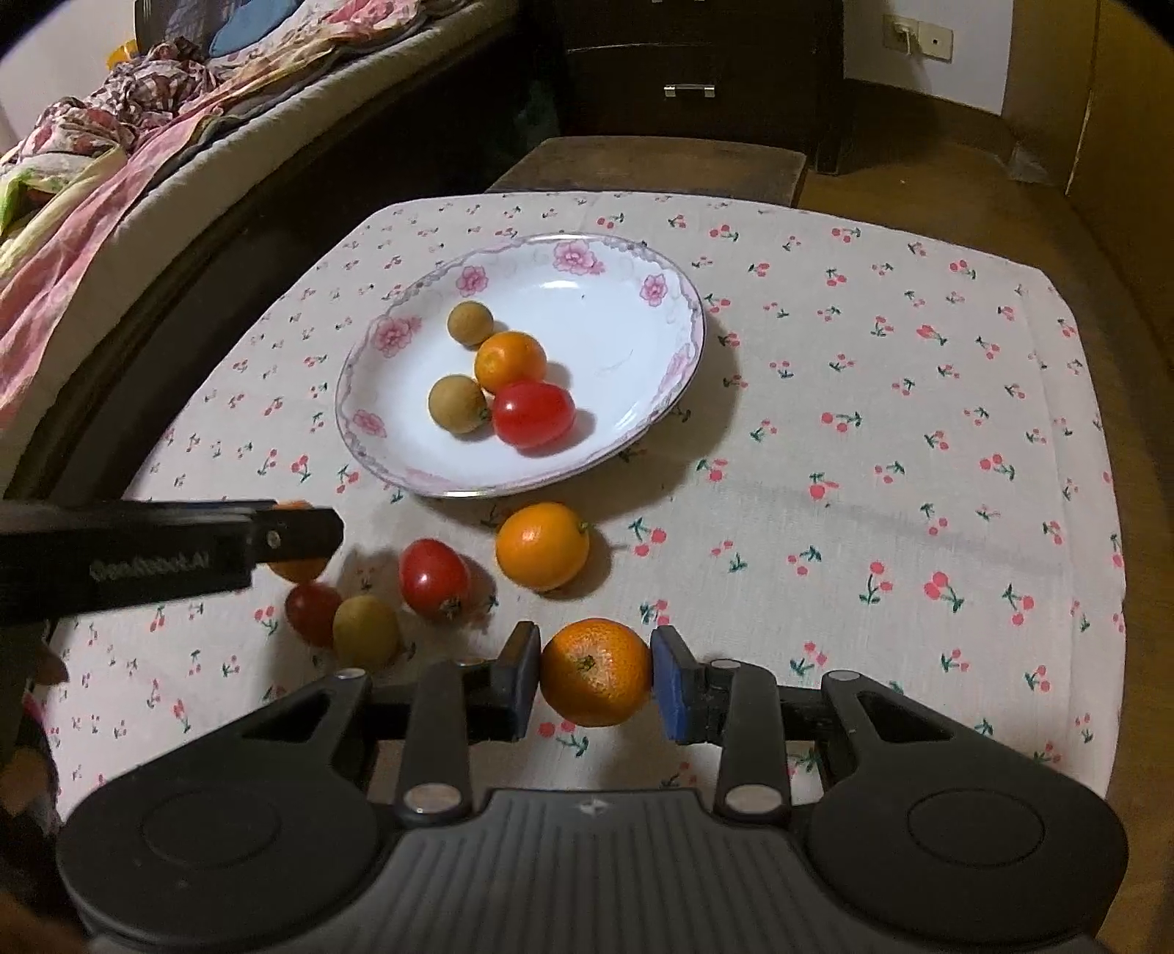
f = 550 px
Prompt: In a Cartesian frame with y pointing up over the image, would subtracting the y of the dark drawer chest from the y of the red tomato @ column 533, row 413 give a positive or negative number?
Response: Negative.

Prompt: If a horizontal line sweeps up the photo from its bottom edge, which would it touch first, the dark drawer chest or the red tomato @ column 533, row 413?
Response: The red tomato.

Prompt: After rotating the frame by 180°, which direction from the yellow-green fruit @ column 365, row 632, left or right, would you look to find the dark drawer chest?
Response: Left.

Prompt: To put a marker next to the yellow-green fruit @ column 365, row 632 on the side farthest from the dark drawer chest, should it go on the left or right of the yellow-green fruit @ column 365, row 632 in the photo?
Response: Left.

